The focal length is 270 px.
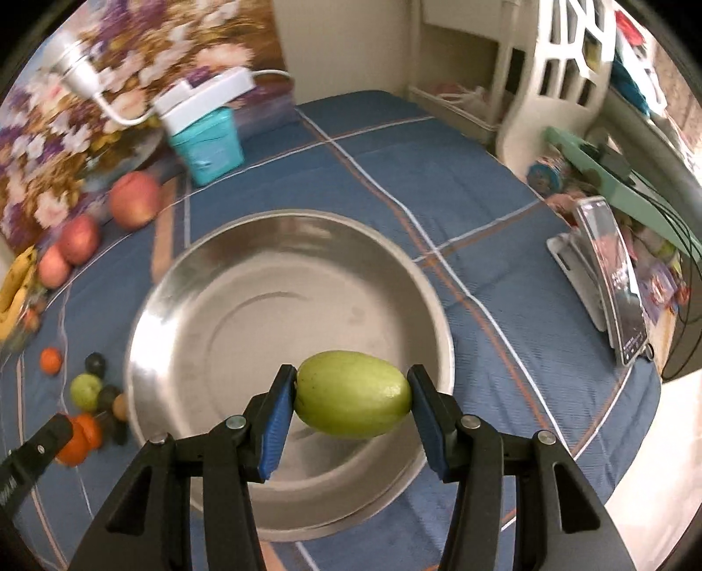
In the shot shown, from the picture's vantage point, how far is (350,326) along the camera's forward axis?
0.20 m

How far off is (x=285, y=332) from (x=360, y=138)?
27.7cm

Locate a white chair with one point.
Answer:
(553,66)

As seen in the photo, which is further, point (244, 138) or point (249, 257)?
point (244, 138)

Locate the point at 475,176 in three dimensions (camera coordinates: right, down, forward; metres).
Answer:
(0.151, -0.149, 0.274)

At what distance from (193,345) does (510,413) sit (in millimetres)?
251

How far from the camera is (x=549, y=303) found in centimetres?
19.4

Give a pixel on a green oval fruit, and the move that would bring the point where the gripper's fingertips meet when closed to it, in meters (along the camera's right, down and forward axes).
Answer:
(353, 393), offset (0.000, -0.001, -0.030)

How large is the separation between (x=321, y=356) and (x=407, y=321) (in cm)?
8.3

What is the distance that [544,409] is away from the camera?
0.505 feet

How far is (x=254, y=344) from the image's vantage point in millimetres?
194

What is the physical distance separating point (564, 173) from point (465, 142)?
152 millimetres

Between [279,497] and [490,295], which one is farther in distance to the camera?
[490,295]

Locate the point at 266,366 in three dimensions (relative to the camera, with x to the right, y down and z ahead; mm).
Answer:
(-61, 48, 186)

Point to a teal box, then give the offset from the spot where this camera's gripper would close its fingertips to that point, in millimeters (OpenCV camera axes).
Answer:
(209, 145), offset (-173, -225, 124)

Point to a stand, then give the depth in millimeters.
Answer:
(578,280), 200 millimeters

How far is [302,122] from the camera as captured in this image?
0.35 metres

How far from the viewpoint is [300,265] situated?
8.64 inches

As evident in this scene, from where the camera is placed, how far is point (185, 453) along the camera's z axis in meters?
0.06

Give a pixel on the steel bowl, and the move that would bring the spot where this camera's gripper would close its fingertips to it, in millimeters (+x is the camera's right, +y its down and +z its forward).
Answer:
(246, 308), offset (-86, -31, 79)

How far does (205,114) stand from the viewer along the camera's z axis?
22.7 centimetres

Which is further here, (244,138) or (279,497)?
(244,138)
